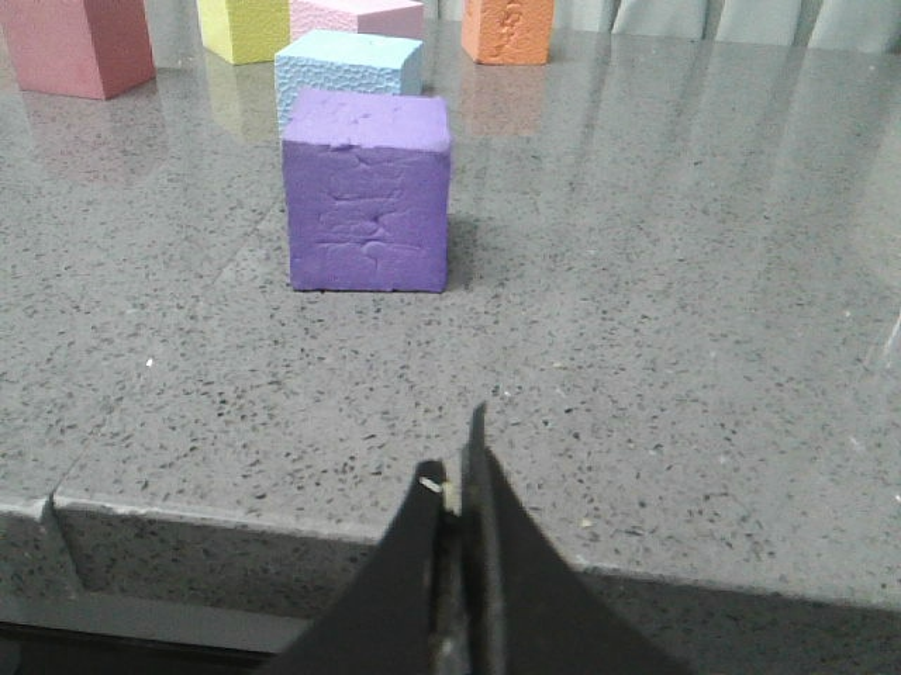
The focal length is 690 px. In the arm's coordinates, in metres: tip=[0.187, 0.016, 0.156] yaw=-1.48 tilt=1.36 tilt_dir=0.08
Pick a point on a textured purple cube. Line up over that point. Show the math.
Textured purple cube: pixel (366, 190)
Going straight down, the gripper lands: below the image
Error right in the image ≈ -0.031 m
Error up in the image ≈ 0.150 m
Image right, in the arm's axes = (cos(yaw), sin(yaw)) = (cos(-1.48), sin(-1.48)) = (0.091, -0.996)
Image up, in the arm's axes = (-sin(yaw), cos(yaw)) = (0.996, 0.091)
Move = error right × image right + error up × image up = -0.031 × (0.091, -0.996) + 0.150 × (0.996, 0.091) = (0.147, 0.045) m
New position = tip + move = (0.187, 0.016) + (0.147, 0.045) = (0.334, 0.061) m
Length of the move = √(0.147² + 0.045²) = 0.154 m
Lined up before moving (within 0.02 m)? 0.154 ≥ 0.02, so no
